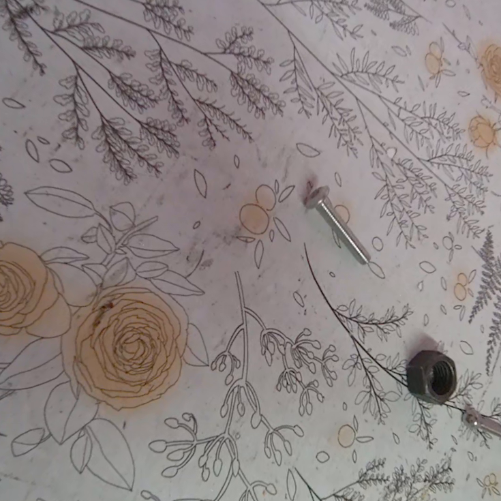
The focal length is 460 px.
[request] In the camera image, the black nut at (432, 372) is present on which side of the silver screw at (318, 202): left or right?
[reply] Right.
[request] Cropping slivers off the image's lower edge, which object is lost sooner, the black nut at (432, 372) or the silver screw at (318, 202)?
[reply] The black nut.
